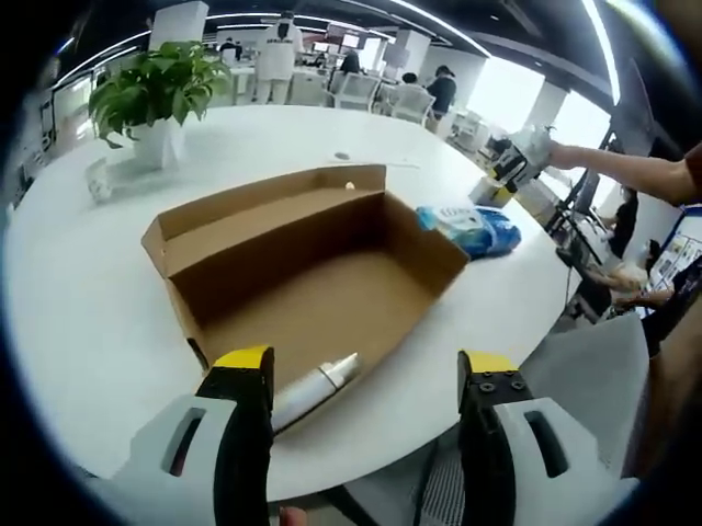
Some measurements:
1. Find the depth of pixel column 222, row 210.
Roughly 11.6 inches
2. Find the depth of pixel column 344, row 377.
Roughly 7.8 inches
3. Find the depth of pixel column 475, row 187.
Roughly 17.7 inches
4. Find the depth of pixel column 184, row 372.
Roughly 6.5 inches
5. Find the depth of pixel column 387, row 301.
Roughly 11.8 inches
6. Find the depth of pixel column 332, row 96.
Roughly 91.7 inches
